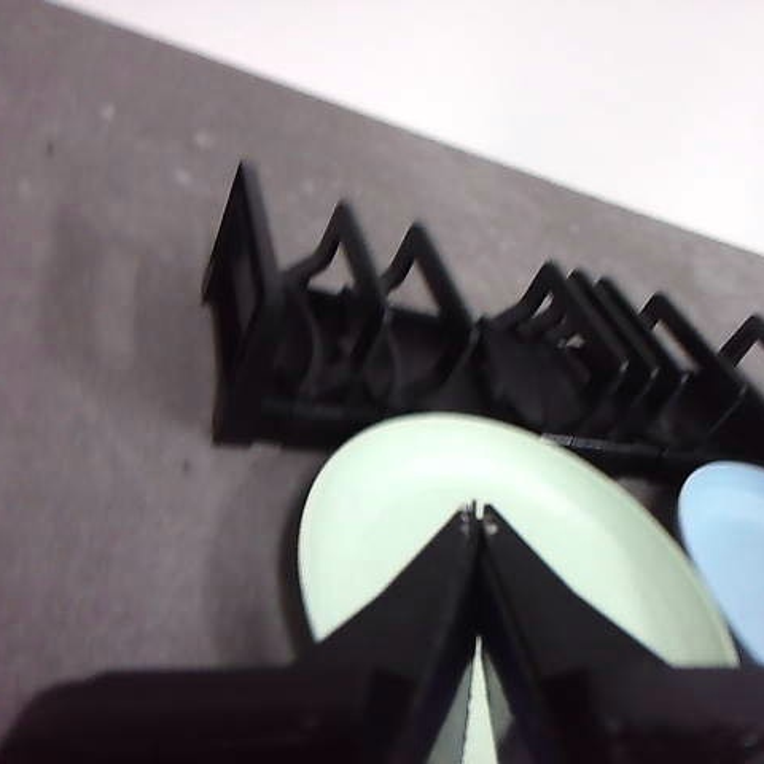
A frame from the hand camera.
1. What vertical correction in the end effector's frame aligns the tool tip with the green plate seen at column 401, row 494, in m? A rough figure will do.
It's 0.10 m down in the gripper's frame.
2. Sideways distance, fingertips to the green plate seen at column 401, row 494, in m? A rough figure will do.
Probably 0.04 m to the left.
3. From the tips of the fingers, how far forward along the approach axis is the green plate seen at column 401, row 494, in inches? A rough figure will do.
Looks like 8 in.
